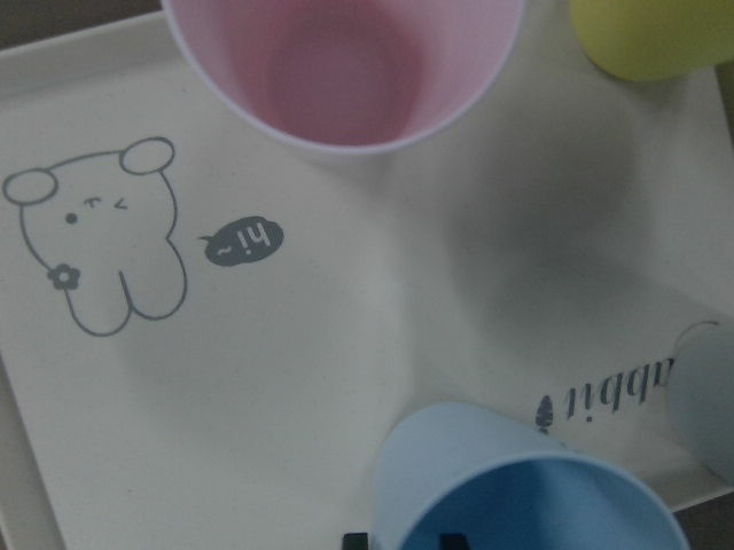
- Tell me the distance from the camera to the surface at (510, 386).
(A) 0.14 metres
(B) 0.20 metres
- (B) 0.20 metres
- how far is the surface at (467, 385) from the surface at (552, 157) in real life
(A) 0.19 metres
(B) 0.09 metres
- (B) 0.09 metres
- Camera distance of the surface at (5, 465)?
(A) 0.35 metres
(B) 0.19 metres
(C) 1.24 metres
(D) 0.66 metres
- (B) 0.19 metres
- I'd like the distance from the camera to the surface at (552, 157).
(A) 0.13 metres
(B) 0.08 metres
(C) 0.05 metres
(D) 0.20 metres
- (D) 0.20 metres
- If you measured straight from the surface at (510, 386) to the surface at (603, 324) with a ruler, what would you get?
(A) 0.02 metres
(B) 0.03 metres
(C) 0.07 metres
(D) 0.04 metres
- (D) 0.04 metres
- Please estimate how far the surface at (240, 378) lies from the surface at (5, 465).
(A) 0.04 metres
(B) 0.09 metres
(C) 0.18 metres
(D) 0.39 metres
- (B) 0.09 metres
